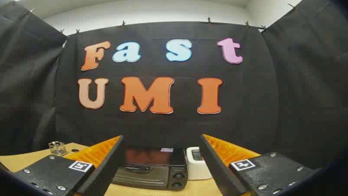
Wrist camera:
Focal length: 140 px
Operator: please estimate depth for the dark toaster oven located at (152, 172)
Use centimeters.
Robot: About 46.7 centimeters
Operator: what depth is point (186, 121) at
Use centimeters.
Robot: About 88.3 centimeters
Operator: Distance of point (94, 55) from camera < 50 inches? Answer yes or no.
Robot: Yes
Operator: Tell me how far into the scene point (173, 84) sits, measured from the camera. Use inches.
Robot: About 35.3 inches
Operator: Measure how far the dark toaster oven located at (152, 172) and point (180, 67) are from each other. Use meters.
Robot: About 0.707 meters
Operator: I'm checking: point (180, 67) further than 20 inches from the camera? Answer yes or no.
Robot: Yes
